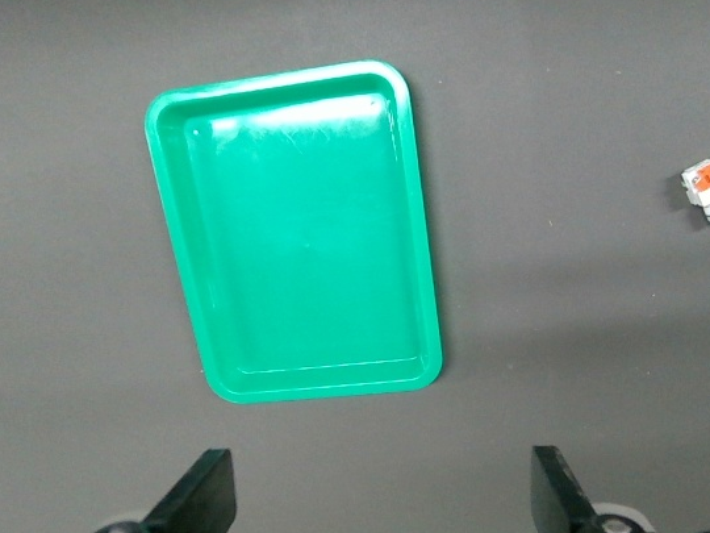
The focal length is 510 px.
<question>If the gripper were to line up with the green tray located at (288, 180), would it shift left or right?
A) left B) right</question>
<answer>A)</answer>
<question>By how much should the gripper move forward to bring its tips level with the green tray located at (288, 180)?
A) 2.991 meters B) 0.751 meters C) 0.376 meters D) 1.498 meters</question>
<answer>C)</answer>
